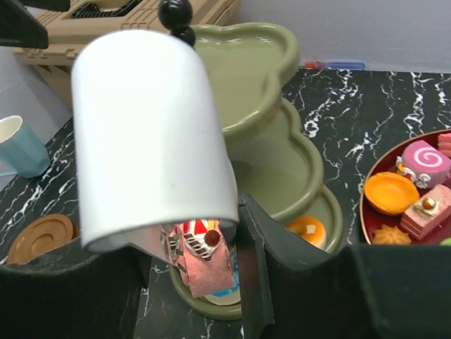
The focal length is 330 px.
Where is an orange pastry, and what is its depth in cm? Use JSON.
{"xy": [388, 236], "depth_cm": 40.1}
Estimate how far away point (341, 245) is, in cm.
42.2
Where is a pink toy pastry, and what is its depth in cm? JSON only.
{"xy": [424, 165], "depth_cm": 42.6}
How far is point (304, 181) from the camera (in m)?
0.337
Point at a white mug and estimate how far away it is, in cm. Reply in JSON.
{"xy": [156, 180], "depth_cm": 8.3}
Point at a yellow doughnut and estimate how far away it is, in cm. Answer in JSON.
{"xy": [308, 227], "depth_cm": 40.3}
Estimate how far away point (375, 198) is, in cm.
42.1
